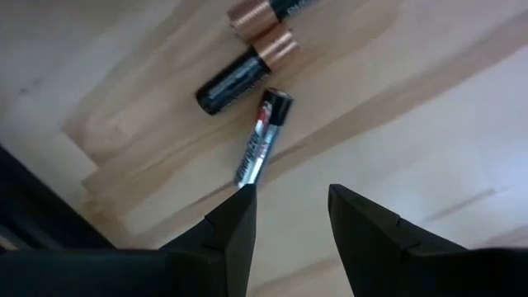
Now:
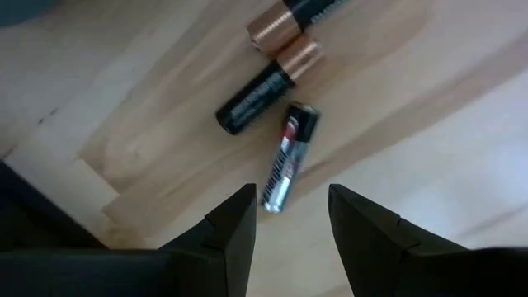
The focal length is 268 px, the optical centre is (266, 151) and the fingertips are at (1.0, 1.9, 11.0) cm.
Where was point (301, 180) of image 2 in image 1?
[273, 162]
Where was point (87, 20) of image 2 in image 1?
out of view
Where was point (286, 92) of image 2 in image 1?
[262, 77]
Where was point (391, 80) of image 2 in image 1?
[361, 72]
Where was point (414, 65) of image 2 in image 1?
[383, 59]
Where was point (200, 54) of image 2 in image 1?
[183, 36]
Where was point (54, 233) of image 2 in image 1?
[31, 201]
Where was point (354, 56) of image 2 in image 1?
[326, 48]
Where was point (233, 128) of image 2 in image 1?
[212, 108]
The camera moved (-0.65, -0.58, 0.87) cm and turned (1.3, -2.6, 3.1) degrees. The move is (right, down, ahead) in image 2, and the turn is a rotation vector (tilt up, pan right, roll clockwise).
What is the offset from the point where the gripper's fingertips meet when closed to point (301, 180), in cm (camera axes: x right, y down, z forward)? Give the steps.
Match in image 1: (273, 162)
Lens distortion: small
Without the rotation = (273, 162) rotated by (-1.3, 2.6, -3.1) degrees = (286, 167)
Parallax in x = 286 − 301 = -15 px
Pixels from centre = 286 − 266 = 20 px
Depth = (focal length × move right − pixels from centre × move ahead) / parallax = (268 × (-0.65) − 20 × 0.87) / (-15) = (-174.2 − 17.4) / (-15) = -191.6 / (-15) = 12.8 cm
Right of the camera = (x − centre x) × depth / focal length = (301 − 266) × 12.8 / 268 = 1.7 cm
Down from the camera = (y − centre y) × depth / focal length = (180 − 151) × 12.8 / 268 = 1.4 cm
Offset = (right, down, depth) − fingertips = (1.7, 1.4, 12.8) − (1.0, 1.9, 11.0) = (0.7, -0.5, 1.8) cm
Is that point where the fingertips would close? no
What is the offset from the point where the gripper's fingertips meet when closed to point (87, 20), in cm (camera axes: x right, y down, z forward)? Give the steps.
Match in image 1: out of view, so can't triangulate
Estimated depth ≈ 10.7 cm
Right of the camera ≈ -7.3 cm
Down from the camera ≈ -5.3 cm
Offset = (right, down, depth) − fingertips = (-7.3, -5.3, 10.7) − (1.0, 1.9, 11.0) = (-8.3, -7.2, -0.3) cm
Is that point where the fingertips would close? no
